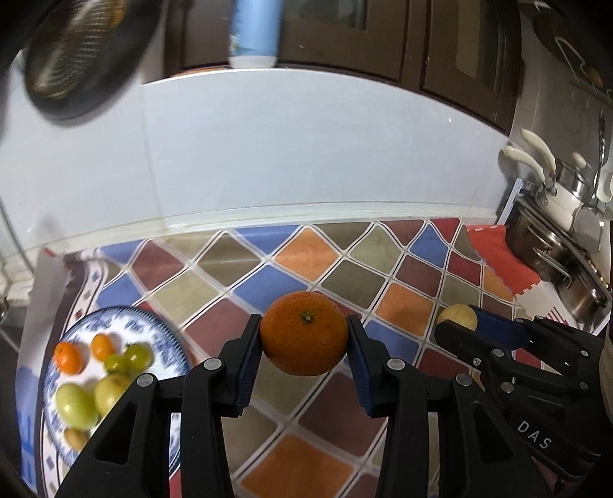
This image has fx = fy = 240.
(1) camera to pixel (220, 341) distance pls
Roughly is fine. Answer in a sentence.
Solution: In this image, the depth of pixel (220, 341) is roughly 9 inches.
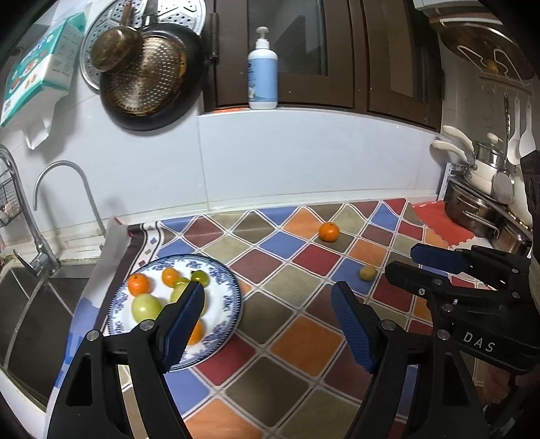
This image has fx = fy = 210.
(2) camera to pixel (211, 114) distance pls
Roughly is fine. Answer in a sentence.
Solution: In this image, the depth of pixel (211, 114) is roughly 14 inches.
